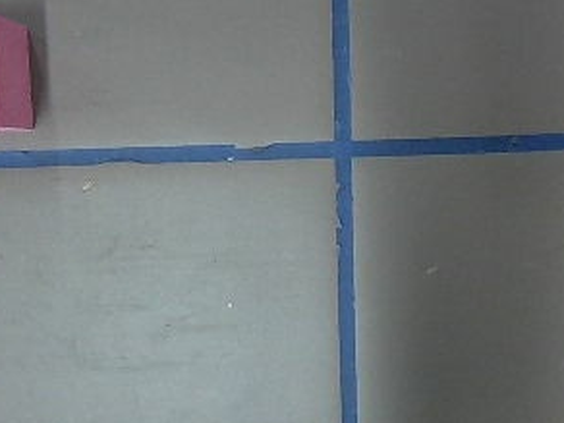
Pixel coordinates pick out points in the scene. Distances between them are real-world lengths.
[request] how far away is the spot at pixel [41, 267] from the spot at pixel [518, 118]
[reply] approx. 29.7 centimeters
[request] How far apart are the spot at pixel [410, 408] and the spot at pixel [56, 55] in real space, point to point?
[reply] approx. 29.7 centimeters
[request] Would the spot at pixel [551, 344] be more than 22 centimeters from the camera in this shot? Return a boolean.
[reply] true
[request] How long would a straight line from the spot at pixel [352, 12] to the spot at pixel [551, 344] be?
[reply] approx. 22.9 centimeters
